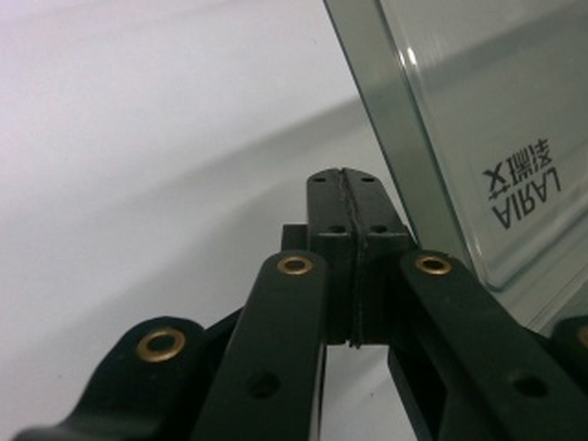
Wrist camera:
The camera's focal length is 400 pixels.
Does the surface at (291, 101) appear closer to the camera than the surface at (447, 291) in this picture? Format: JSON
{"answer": false}

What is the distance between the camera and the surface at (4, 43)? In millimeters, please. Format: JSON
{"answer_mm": 124}

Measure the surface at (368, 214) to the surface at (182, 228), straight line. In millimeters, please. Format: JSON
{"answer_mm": 53}

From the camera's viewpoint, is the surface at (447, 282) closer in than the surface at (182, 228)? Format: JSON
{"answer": true}

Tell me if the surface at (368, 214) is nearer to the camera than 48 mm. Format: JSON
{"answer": false}

